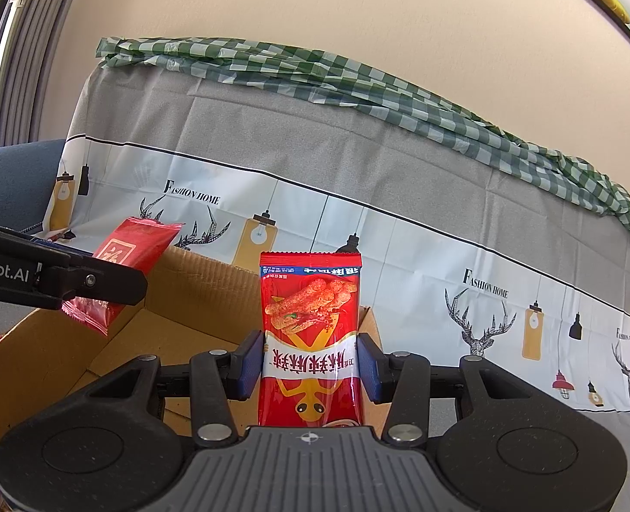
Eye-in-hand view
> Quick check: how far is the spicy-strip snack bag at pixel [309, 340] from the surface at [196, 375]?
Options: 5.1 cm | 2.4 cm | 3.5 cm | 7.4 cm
7.4 cm
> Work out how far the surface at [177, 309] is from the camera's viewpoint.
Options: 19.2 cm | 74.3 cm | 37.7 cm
37.7 cm
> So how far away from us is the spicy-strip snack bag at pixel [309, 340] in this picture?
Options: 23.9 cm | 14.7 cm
14.7 cm
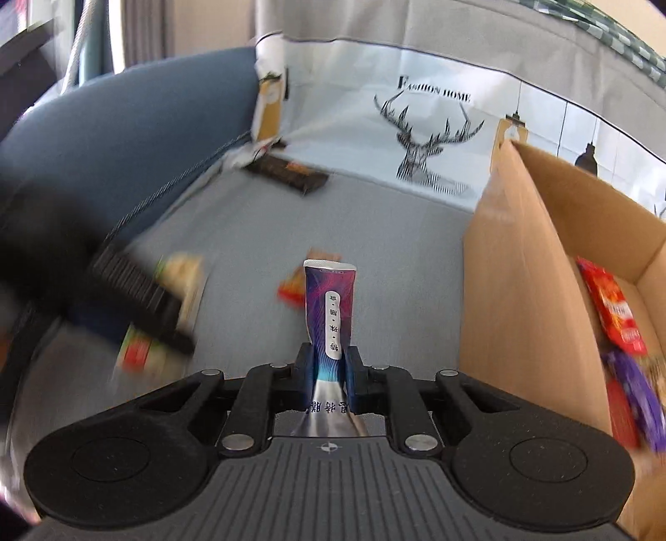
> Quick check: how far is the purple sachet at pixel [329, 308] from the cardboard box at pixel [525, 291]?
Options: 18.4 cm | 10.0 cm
10.0 cm
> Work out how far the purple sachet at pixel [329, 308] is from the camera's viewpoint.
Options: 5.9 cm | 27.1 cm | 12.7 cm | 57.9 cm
12.7 cm
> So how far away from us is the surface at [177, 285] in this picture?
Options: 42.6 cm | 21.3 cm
21.3 cm
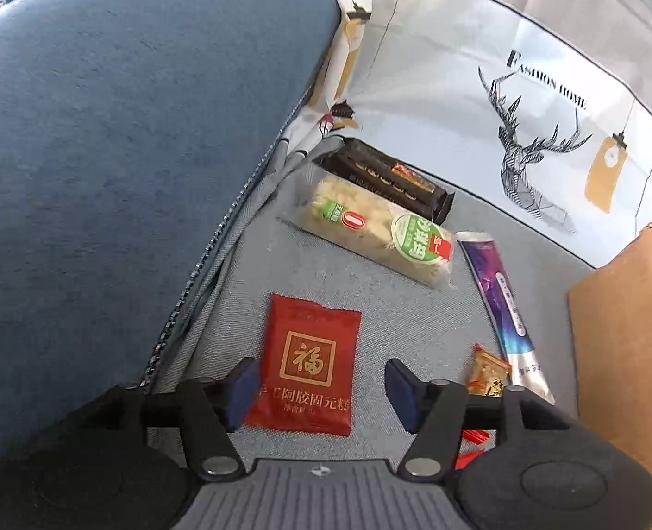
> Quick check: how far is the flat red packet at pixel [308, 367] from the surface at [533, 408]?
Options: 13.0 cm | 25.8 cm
13.0 cm
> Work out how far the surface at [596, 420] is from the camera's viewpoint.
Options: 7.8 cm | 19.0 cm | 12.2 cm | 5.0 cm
19.0 cm
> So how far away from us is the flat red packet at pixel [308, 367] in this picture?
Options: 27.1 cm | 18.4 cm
18.4 cm
